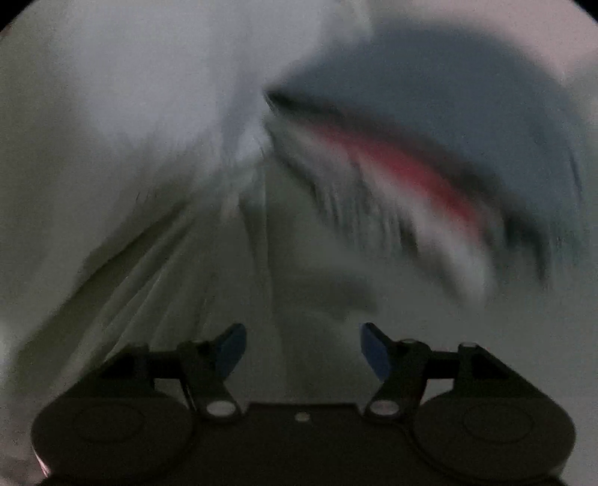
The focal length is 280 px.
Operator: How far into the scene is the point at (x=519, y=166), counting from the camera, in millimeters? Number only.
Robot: 131
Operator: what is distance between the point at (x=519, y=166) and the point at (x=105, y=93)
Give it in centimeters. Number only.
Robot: 39
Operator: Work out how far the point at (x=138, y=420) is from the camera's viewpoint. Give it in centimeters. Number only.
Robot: 4
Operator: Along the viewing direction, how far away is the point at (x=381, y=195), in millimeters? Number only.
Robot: 203
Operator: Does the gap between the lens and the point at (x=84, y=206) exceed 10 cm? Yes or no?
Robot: Yes.
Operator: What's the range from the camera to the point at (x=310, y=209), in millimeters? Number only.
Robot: 305
